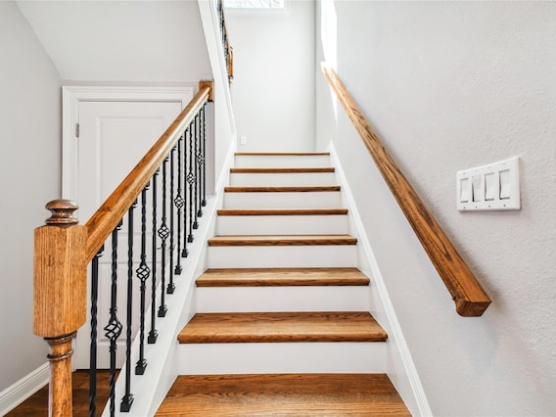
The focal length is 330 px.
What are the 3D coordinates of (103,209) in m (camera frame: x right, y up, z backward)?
(-0.51, 0.00, -0.96)

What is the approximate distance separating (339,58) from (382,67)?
1203 mm

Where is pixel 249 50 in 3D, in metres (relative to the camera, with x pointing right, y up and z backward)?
(-0.40, 2.19, -4.52)

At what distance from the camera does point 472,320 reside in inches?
33.8

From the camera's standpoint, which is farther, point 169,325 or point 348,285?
point 348,285

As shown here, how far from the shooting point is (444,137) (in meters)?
0.97

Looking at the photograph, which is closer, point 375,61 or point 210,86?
point 375,61

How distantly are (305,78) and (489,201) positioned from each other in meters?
4.13

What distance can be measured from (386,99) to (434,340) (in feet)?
3.41

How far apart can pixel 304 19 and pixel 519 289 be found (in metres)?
4.67

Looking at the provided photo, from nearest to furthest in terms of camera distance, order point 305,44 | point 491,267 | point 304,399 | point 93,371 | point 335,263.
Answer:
point 491,267 < point 93,371 < point 304,399 < point 335,263 < point 305,44

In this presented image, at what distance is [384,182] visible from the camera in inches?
58.7

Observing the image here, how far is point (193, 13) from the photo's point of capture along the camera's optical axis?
6.61ft

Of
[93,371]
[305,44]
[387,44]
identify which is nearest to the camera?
[93,371]

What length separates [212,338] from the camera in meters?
1.42

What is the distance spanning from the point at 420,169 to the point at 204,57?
1.75 m

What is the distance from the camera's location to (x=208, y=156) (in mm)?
2348

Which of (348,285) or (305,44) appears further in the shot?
(305,44)

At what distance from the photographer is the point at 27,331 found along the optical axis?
2132mm

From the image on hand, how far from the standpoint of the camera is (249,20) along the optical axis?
449cm

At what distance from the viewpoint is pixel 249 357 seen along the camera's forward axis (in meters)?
1.43

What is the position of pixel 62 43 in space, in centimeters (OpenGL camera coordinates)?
(-143, 109, -218)

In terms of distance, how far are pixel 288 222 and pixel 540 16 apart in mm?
1755
